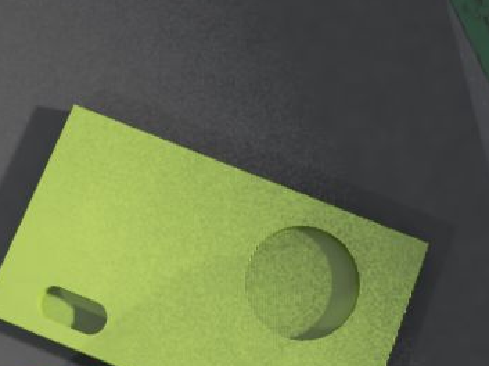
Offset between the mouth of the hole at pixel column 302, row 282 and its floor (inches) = 0.3
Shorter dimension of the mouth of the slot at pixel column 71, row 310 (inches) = 0.6
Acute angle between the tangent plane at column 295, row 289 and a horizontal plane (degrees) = 0
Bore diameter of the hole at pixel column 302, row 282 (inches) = 2.0
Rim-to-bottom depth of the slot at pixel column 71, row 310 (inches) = 0.4
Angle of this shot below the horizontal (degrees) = 78
